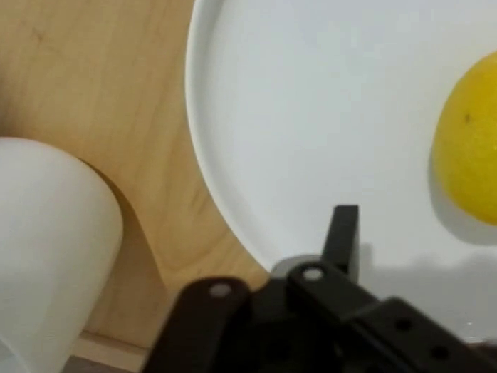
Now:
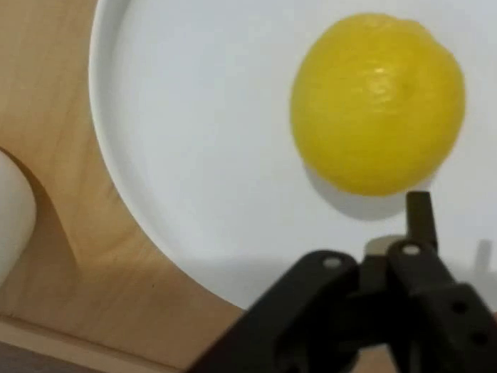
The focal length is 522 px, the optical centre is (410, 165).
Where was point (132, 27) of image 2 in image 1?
[218, 29]
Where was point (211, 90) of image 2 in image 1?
[298, 91]
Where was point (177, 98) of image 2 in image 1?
[264, 101]
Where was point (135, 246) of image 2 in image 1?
[222, 254]
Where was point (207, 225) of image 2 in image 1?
[293, 233]
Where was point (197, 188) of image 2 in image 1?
[283, 195]
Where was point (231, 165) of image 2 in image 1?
[318, 170]
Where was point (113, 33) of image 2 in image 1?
[201, 37]
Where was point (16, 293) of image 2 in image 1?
[102, 309]
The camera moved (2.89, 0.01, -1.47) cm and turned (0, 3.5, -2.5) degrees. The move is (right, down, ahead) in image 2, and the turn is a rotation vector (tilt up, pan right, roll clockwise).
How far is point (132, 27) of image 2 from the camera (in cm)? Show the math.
Same point in image 1: (218, 29)
Lens distortion: small
Corrected for the turn = (218, 29) rotated by (0, -3.5, 2.5) degrees = (187, 17)
Parallax in x = 187 - 132 = 55 px
Pixels from centre = 187 - 410 = -223 px
Depth = (focal length × move right - pixels from centre × move ahead) / parallax = (522 × 2.89 - (-223) × (-1.47)) / 55 = (1508.58 - 327.81) / 55 = 1180.77 / 55 = 21.5 cm
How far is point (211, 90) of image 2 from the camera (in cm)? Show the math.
Same point in image 1: (298, 91)
Lens distortion: small
Corrected for the turn = (298, 91) rotated by (0, -3.5, 2.5) degrees = (268, 84)
Parallax in x = 268 - 211 = 57 px
Pixels from centre = 268 - 410 = -142 px
Depth = (focal length × move right - pixels from centre × move ahead) / parallax = (522 × 2.89 - (-142) × (-1.47)) / 57 = (1508.58 - 208.74) / 57 = 1299.84 / 57 = 22.8 cm
